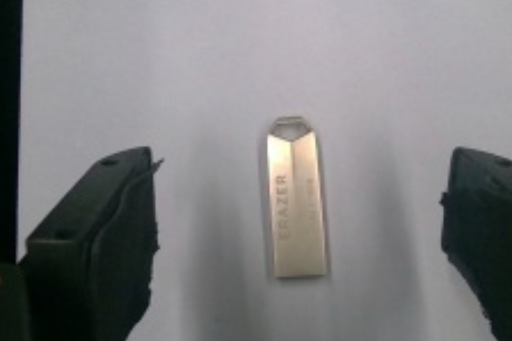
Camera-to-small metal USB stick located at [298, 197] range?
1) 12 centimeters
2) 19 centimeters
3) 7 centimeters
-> 1)
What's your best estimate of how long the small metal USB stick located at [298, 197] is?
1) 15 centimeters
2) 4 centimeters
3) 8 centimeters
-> 2)
